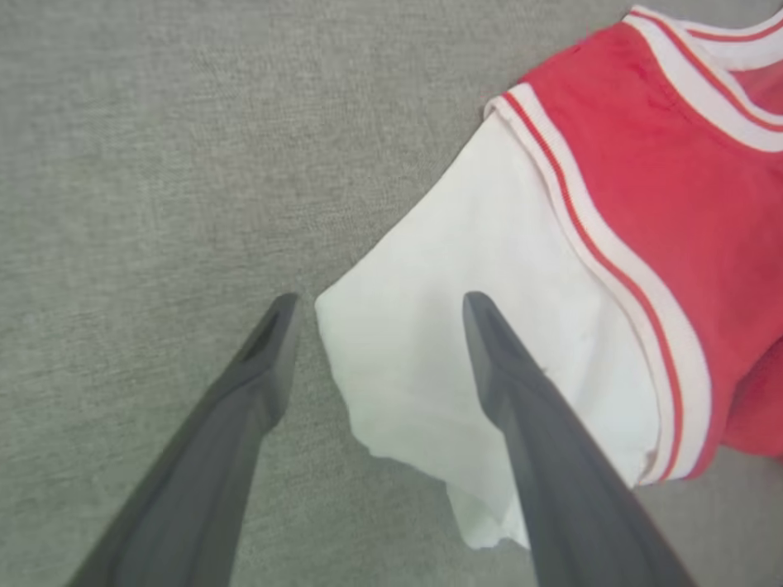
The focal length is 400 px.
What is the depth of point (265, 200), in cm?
12.7
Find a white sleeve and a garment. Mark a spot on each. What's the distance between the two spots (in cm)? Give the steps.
White sleeve: pixel (479, 241), depth: about 14.1 cm
Garment: pixel (722, 159), depth: about 17.1 cm
Difference across the image: about 11.9 cm
Depth difference = 17.1 - 14.1 = 3.0 cm
Distance = sqrt(difference across the image^2 + depth difference^2) = sqrt(11.9^2 + 3.0^2) = 12.3 cm
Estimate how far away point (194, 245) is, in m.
0.121
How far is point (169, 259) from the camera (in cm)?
11.8
